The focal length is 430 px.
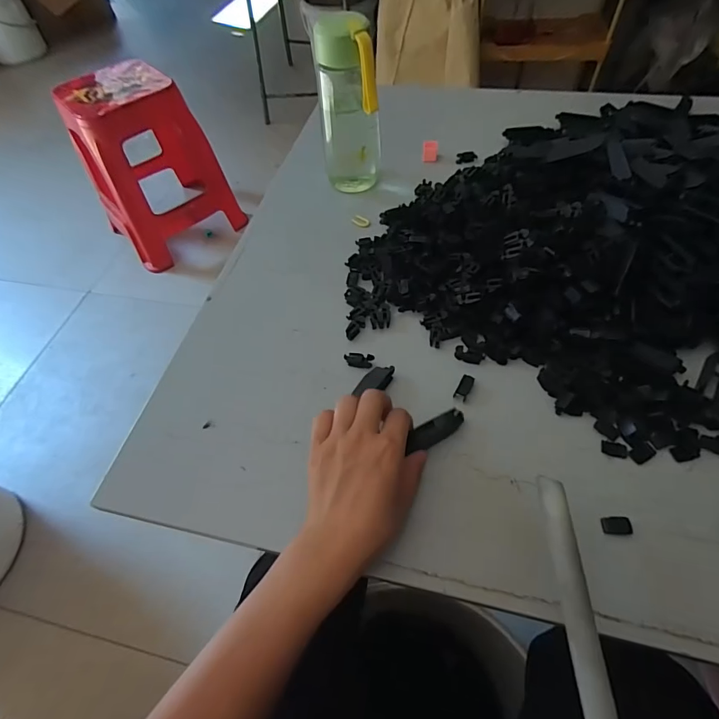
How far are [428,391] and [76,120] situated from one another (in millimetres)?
1198

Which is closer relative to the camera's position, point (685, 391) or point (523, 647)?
point (685, 391)

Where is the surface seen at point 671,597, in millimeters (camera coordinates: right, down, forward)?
(227, 172, 310)

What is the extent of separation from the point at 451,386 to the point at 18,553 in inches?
41.19

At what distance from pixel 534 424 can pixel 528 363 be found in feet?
0.218

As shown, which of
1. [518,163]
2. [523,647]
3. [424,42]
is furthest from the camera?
[424,42]

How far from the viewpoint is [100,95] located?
1.076 metres

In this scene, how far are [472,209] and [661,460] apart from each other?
1.071 ft

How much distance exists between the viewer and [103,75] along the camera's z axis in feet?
3.692

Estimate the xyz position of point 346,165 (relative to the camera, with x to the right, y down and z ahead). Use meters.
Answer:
(-0.017, -0.255, 0.564)

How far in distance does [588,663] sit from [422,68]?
1.670 meters

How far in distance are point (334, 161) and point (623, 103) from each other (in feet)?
1.559

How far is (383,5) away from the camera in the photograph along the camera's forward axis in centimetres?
142.7

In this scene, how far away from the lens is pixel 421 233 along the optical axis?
1.645 feet

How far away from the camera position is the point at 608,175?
0.503 meters

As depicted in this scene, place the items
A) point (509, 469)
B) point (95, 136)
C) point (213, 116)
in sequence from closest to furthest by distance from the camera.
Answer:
point (509, 469), point (95, 136), point (213, 116)

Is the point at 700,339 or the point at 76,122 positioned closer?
the point at 700,339

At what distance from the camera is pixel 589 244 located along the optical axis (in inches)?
17.45

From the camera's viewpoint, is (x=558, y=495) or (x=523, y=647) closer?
(x=558, y=495)

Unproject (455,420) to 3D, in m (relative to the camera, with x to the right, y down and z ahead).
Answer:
(0.086, 0.055, 0.384)

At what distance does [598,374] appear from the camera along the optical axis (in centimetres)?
40.1

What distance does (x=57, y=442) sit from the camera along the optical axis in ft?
3.465

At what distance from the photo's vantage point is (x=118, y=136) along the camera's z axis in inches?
42.64
